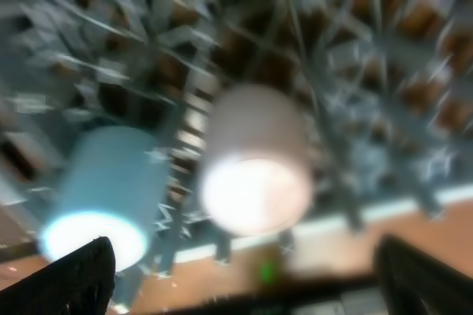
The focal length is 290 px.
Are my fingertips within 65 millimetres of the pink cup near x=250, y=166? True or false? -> true
